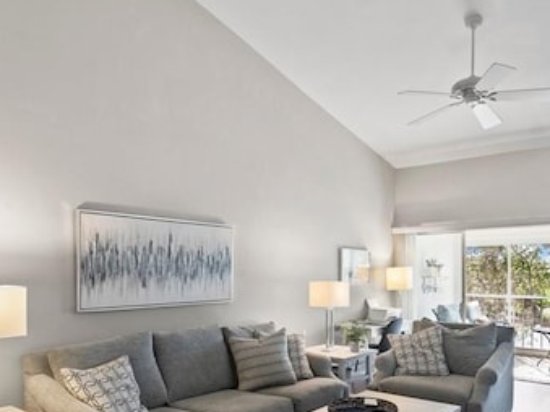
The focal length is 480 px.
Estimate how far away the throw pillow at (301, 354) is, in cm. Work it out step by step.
Edges: (293, 333), (305, 379)
Physical span ≈ 41.0 cm
Span in the image = √((305 - 293)² + (379 - 333)²) = 48 px
Depth = focal length × physical span / span in the image = 480 × 41.0 / 48 = 410.0 cm
